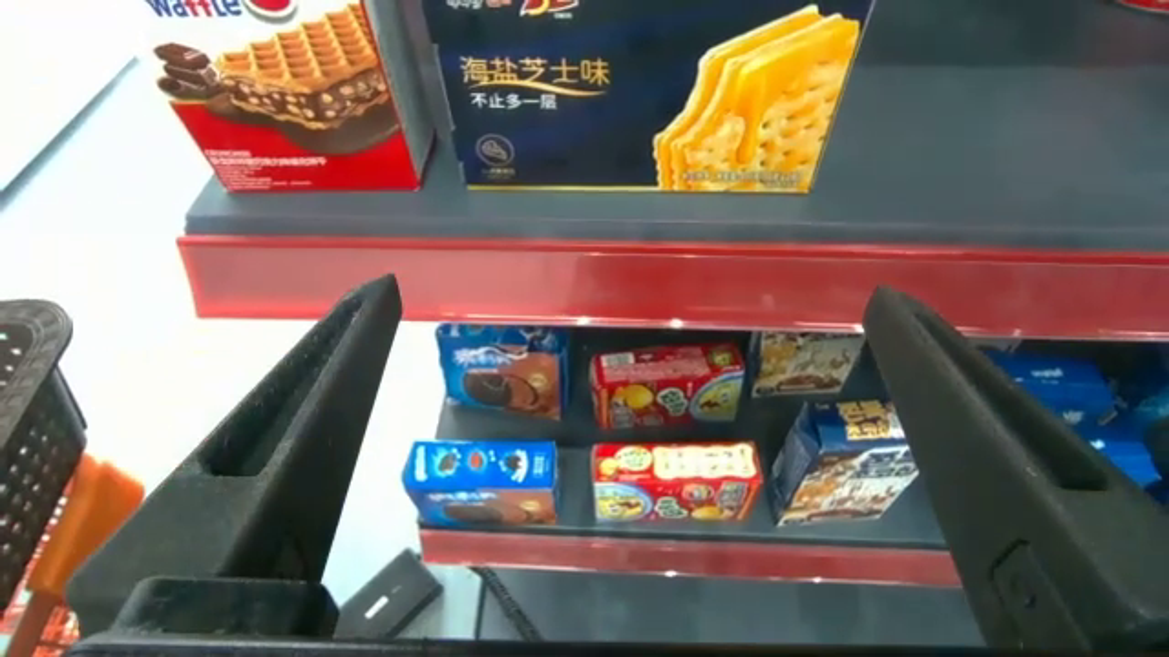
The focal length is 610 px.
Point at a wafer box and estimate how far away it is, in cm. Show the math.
Location: (291, 92)
Edges: (168, 95), (393, 95)
Span in pixels = 393 - 168 = 225 px
True span: about 9.1 cm
Depth = focal length * true span / span in pixels = 610 * 9.1 / 225 = 24.7 cm
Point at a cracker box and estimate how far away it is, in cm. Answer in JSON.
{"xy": [638, 92], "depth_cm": 23.5}
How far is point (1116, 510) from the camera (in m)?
0.07
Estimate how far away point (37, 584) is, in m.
0.30
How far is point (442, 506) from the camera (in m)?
0.58
